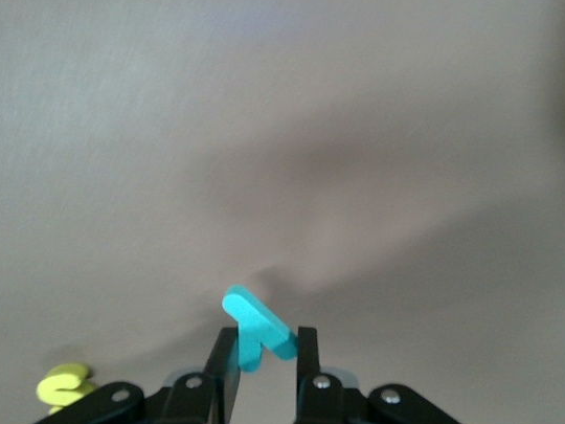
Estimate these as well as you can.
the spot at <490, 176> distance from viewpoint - 17 centimetres
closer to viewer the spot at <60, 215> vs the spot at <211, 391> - the spot at <211, 391>
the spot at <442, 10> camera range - 15 centimetres
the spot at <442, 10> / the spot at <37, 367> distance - 23 centimetres
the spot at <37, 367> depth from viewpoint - 19 centimetres
